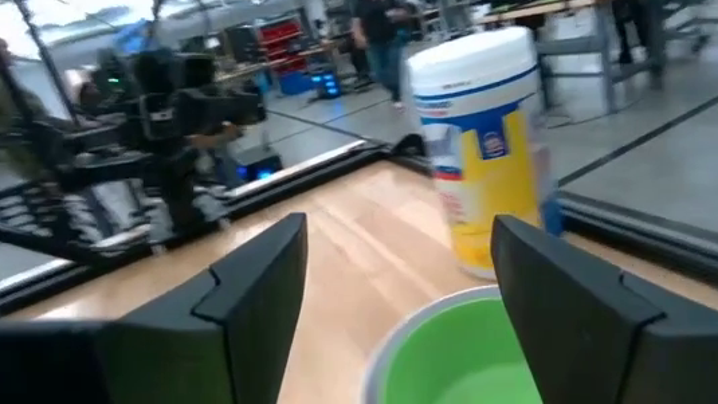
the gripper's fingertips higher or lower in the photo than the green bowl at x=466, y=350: higher
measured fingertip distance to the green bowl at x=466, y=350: 23 cm
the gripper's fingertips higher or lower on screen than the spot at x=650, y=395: higher
